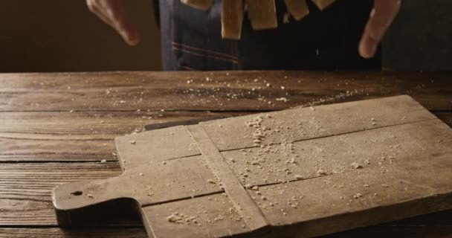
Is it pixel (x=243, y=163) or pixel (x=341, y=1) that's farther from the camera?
pixel (x=341, y=1)
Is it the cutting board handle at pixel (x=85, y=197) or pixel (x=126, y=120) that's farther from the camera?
pixel (x=126, y=120)
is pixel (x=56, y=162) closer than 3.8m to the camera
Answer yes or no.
yes
